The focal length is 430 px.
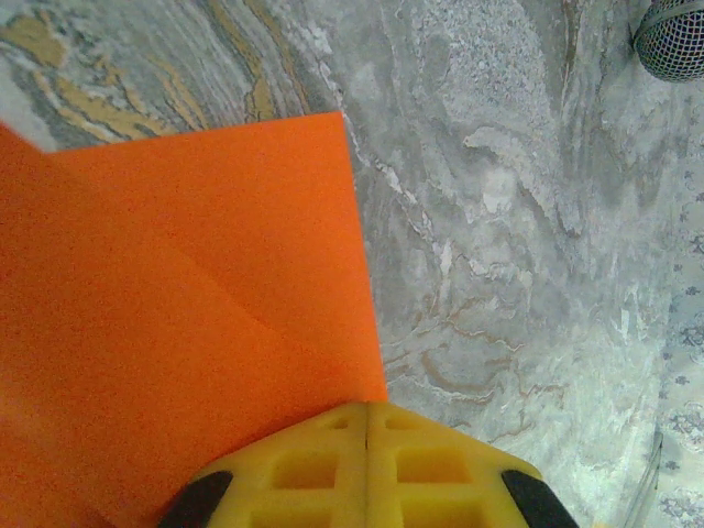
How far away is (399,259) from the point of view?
0.105 m

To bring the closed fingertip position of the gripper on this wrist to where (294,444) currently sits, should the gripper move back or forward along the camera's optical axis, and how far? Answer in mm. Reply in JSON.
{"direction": "back", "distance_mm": 21}

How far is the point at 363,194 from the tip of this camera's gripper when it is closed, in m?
0.050

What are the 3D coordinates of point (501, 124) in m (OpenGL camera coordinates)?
(0.046, 0.045, -0.137)

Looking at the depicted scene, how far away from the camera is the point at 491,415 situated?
0.508ft

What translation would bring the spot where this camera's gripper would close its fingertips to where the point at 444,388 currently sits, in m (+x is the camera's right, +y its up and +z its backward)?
(0.025, -0.002, -0.035)

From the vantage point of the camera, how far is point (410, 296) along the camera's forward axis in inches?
4.34

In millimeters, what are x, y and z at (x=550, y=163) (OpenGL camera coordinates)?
(77, 41, -172)

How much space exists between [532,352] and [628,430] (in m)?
0.272

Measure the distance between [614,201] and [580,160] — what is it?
72 millimetres

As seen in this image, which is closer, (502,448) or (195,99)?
(195,99)

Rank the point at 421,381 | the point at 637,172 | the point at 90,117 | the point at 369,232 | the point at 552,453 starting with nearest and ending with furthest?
the point at 90,117 → the point at 369,232 → the point at 421,381 → the point at 552,453 → the point at 637,172

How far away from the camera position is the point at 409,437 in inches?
2.89

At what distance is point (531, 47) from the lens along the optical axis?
5.84 inches

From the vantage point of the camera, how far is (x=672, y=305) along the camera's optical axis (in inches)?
21.29

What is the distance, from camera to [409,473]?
0.237 feet

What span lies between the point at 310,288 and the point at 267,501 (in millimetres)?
35

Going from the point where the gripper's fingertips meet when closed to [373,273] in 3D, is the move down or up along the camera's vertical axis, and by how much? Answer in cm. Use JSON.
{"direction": "up", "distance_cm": 3.3}

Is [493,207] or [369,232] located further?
[493,207]

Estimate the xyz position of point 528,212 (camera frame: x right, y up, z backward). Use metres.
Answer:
(0.064, 0.019, -0.161)

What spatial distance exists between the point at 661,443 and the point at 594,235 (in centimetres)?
50.1

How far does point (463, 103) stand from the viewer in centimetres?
11.9

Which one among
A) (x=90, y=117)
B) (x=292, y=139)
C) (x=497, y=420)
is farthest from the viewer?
(x=497, y=420)

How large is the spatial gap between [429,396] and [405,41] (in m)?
0.092

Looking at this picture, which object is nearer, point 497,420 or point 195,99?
point 195,99

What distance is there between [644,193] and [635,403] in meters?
0.191

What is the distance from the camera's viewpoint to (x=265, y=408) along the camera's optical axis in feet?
0.246
